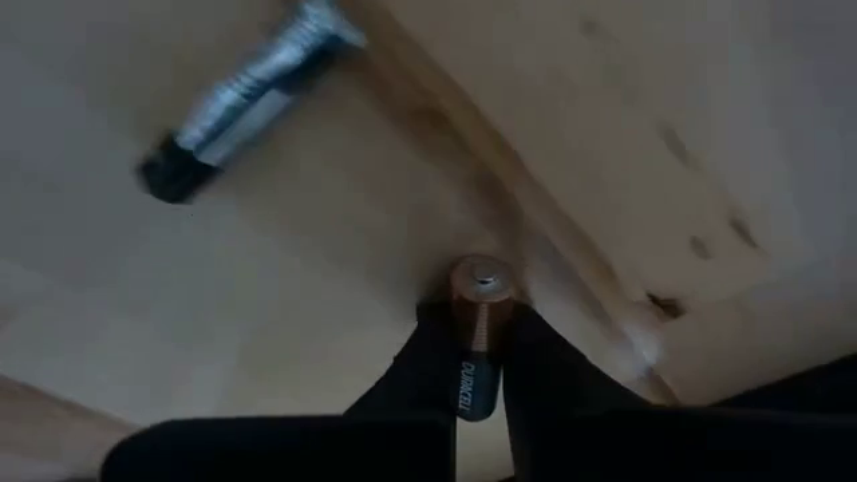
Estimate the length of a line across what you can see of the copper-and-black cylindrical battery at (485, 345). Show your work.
Actual size ≈ 3.6 cm
Opposite edges: (481, 255), (489, 416)
Apparent size = √((489 − 481)² + (416 − 255)²) = 161 px
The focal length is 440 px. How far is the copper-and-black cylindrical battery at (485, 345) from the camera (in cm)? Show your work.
Distance = focal length × actual size / apparent size = 440 × 3.6 / 161 = 9.8 cm
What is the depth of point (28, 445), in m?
0.140
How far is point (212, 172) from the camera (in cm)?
7.8
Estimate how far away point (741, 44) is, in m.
0.072
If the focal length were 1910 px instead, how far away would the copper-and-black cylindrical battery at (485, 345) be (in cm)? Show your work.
Distance = focal length × actual size / apparent size = 1910 × 3.6 / 161 = 42.7 cm
